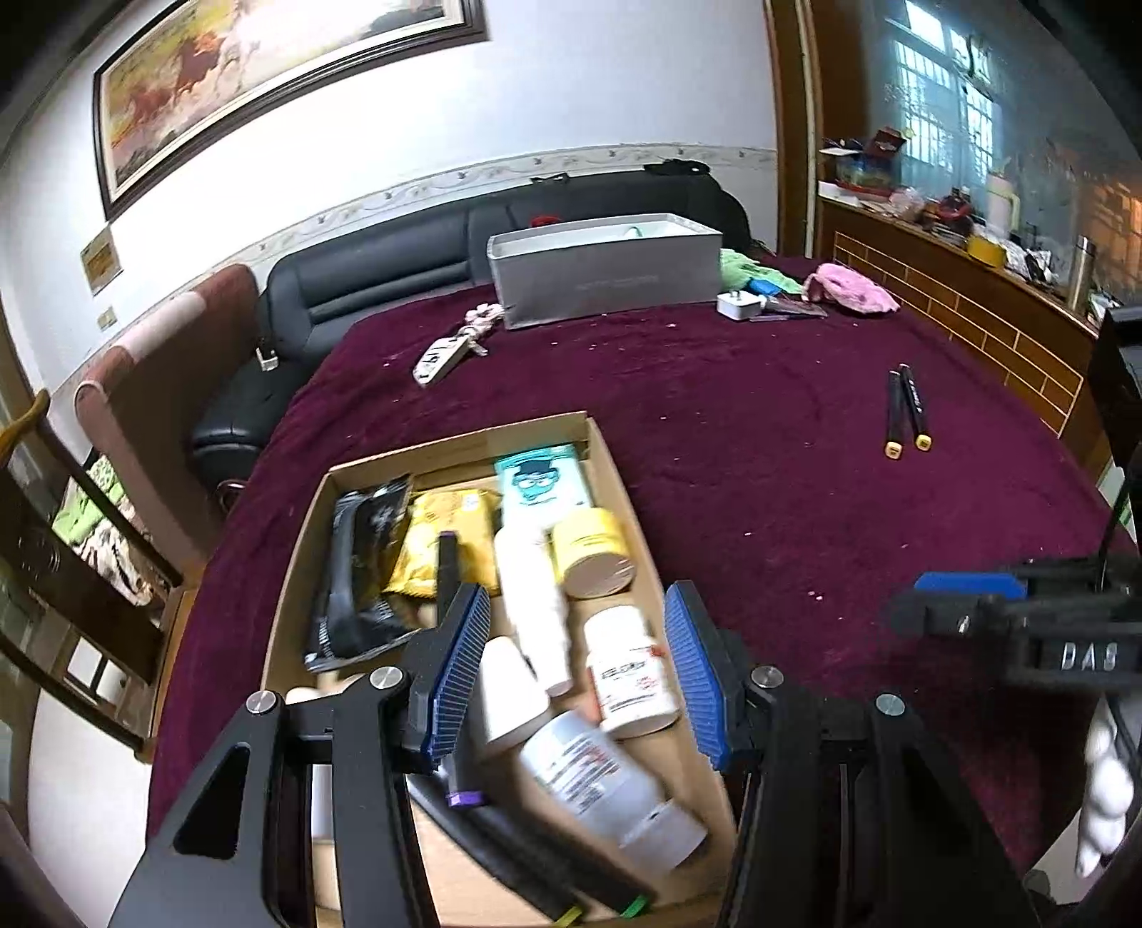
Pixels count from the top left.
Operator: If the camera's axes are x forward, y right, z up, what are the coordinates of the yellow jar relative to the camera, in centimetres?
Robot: (21.1, 1.0, -3.2)
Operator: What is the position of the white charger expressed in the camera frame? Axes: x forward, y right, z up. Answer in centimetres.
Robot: (47.1, 19.5, 21.0)
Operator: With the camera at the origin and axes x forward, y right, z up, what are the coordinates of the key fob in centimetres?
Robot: (44.9, -14.1, 13.7)
